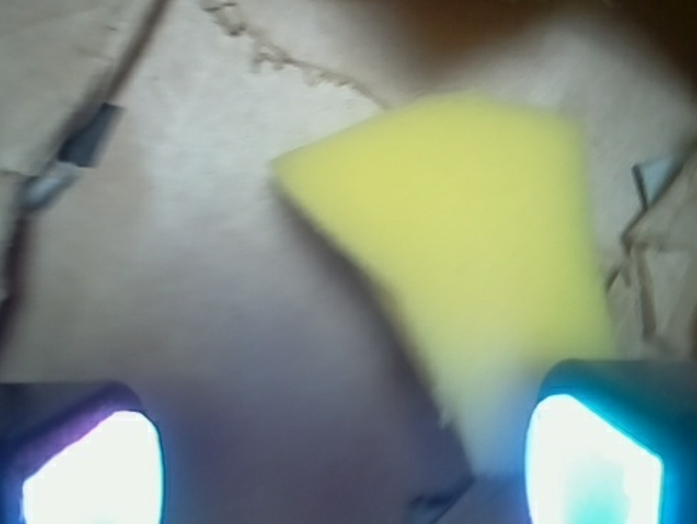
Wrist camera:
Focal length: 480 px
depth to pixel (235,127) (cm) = 9.2
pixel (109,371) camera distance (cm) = 9.2
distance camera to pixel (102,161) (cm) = 9.0
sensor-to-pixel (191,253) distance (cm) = 9.2
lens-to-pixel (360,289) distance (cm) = 9.4
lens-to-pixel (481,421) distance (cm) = 8.8
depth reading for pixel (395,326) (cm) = 9.4
